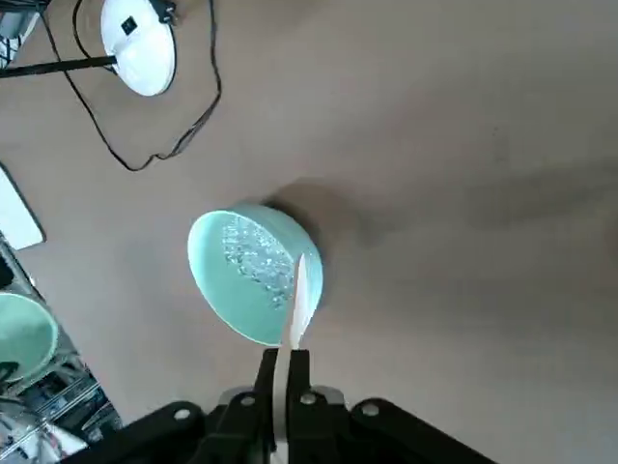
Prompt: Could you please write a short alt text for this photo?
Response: A black gripper holds a pale utensil over a mint-green container with small clear pieces inside.

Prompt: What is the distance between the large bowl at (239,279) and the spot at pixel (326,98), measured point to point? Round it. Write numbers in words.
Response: Twenty-nine centimetres

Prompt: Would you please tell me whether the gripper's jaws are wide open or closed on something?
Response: Closed on something

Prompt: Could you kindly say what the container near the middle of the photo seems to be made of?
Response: Probably plastic

